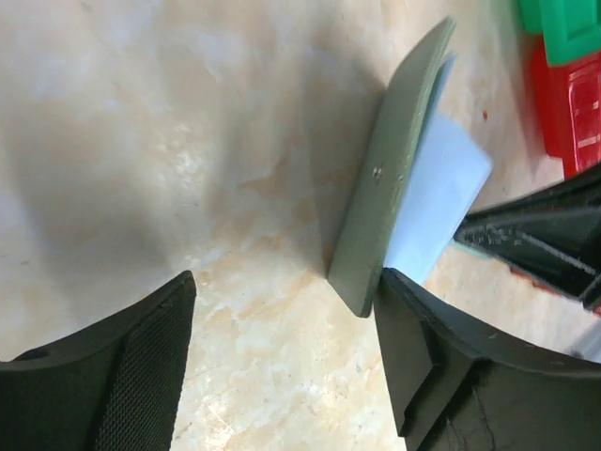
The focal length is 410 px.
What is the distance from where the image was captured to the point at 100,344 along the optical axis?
3.06 inches

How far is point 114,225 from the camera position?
13.9 cm

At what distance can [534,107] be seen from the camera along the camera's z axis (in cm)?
32.3

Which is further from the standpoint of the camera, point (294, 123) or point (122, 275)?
point (294, 123)

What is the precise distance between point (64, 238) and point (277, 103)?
0.316 feet

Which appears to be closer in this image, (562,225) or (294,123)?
(294,123)

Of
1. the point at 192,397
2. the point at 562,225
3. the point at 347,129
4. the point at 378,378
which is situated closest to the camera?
the point at 192,397

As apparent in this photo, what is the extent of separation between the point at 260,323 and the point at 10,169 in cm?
11.9

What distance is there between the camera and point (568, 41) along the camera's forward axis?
0.250 metres

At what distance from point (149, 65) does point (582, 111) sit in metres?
0.289

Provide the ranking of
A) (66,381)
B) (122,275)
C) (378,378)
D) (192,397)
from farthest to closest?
1. (378,378)
2. (192,397)
3. (122,275)
4. (66,381)

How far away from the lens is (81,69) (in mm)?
123

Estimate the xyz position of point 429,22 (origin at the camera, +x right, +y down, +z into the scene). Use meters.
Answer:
(0.070, -0.110, 0.220)

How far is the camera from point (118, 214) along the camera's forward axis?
0.140 meters

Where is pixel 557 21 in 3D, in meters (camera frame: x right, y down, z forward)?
(0.152, -0.121, 0.242)

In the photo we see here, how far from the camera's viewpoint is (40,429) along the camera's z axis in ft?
0.185

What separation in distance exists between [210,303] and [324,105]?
10.2 cm

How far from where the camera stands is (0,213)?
0.386 ft

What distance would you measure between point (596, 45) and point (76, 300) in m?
0.313

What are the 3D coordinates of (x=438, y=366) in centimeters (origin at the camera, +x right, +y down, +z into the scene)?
(2.8, 2.9, 8.3)

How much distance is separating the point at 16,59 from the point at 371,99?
0.150 metres

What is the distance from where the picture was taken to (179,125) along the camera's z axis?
0.146 meters

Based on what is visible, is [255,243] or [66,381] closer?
[66,381]
